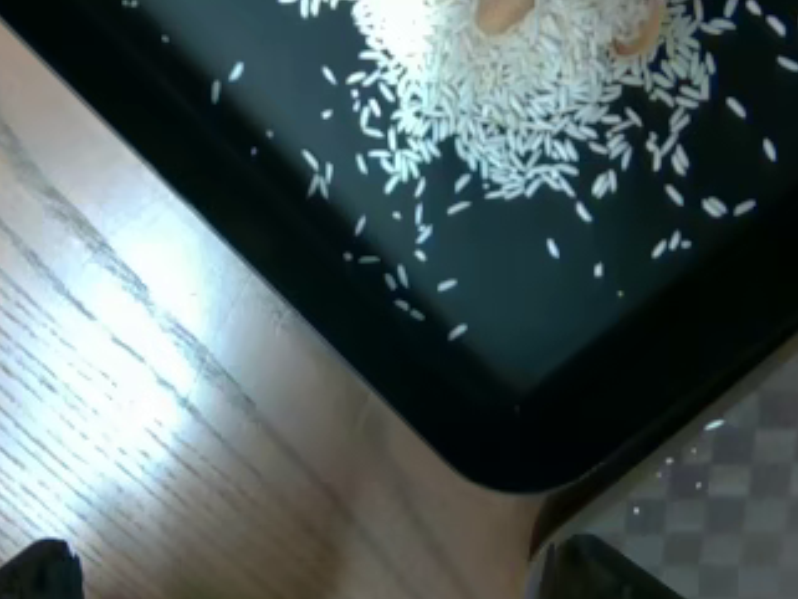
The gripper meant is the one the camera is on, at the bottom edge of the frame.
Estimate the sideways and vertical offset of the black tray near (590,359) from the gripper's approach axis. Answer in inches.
Right: 3.4 in, down: 2.0 in.

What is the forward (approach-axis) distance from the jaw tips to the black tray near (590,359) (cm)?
Approximately 13.8 cm.

